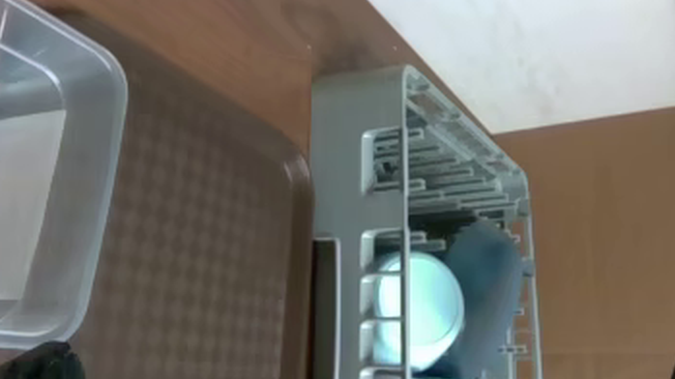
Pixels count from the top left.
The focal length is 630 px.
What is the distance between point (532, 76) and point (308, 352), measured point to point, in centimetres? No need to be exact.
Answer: 62 centimetres
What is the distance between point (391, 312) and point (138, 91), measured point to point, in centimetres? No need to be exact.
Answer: 28 centimetres
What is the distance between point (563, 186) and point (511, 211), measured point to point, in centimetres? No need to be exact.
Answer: 18 centimetres
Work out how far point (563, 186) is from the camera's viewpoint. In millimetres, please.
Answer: 1106 millimetres
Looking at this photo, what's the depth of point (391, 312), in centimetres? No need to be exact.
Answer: 55 centimetres
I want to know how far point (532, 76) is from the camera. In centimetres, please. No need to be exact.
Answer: 97 centimetres
